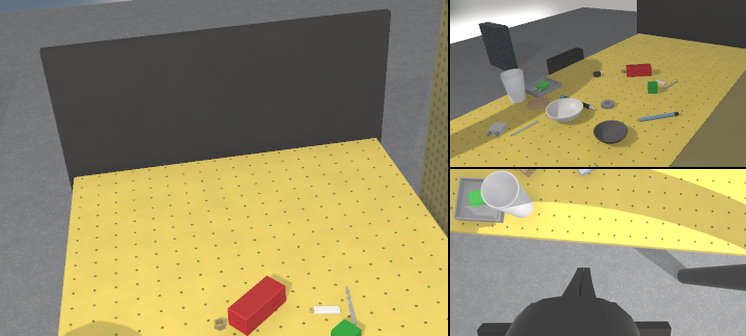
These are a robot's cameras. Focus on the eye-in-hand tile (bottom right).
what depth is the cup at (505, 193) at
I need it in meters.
0.412m.
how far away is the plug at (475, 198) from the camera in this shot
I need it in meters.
0.435m.
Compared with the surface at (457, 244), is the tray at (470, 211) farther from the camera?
No.
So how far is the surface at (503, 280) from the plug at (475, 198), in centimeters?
91.0cm.
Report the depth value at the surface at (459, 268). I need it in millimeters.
1257mm.
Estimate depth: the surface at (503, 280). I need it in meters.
1.236m.
